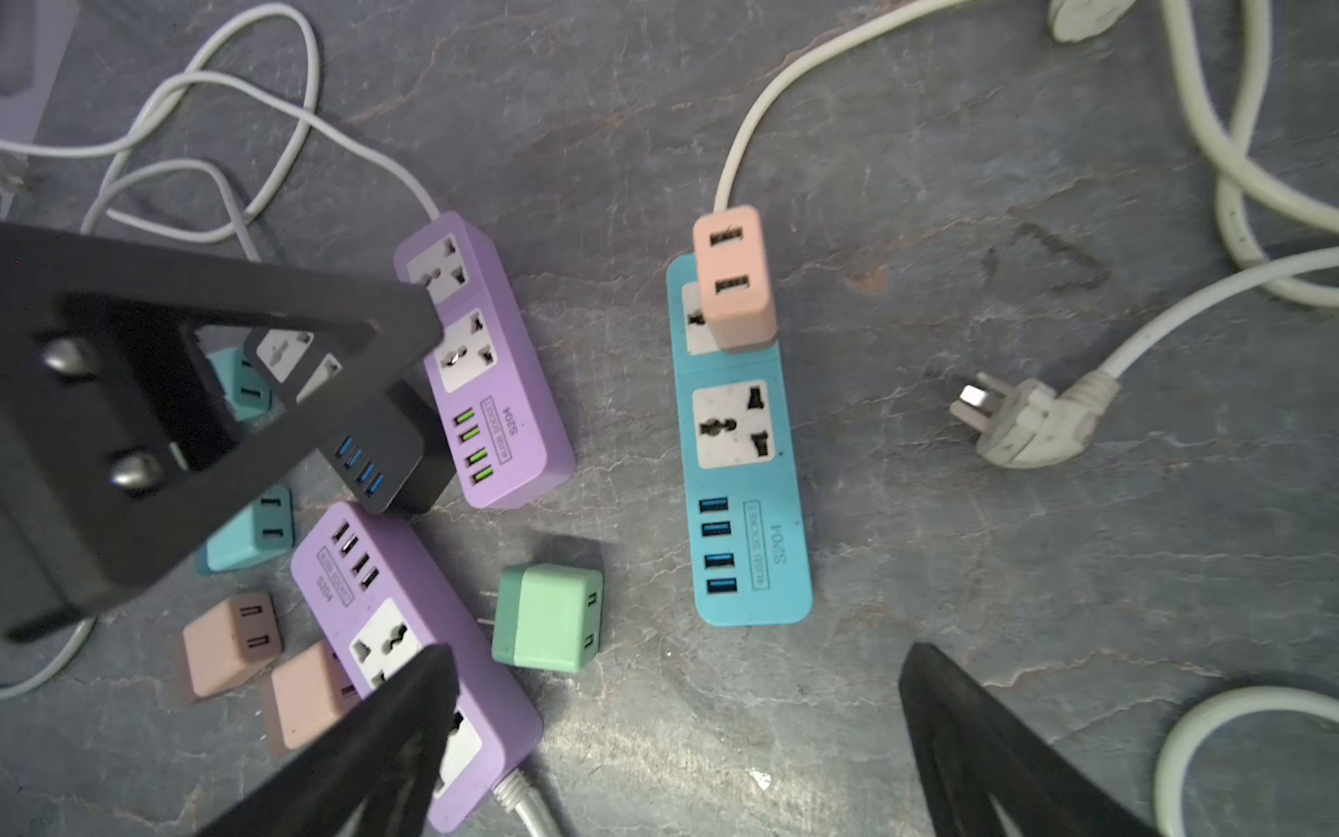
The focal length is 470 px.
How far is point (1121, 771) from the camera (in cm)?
17.8
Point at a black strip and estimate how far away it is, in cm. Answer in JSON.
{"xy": [378, 448], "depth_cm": 25.5}
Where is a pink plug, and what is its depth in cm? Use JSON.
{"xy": [734, 280], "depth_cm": 17.2}
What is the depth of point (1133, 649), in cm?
18.4
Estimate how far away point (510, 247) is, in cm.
29.4
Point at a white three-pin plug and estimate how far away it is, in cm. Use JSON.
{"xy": [1030, 427], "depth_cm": 17.7}
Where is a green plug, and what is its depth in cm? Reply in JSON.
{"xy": [545, 615], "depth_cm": 21.9}
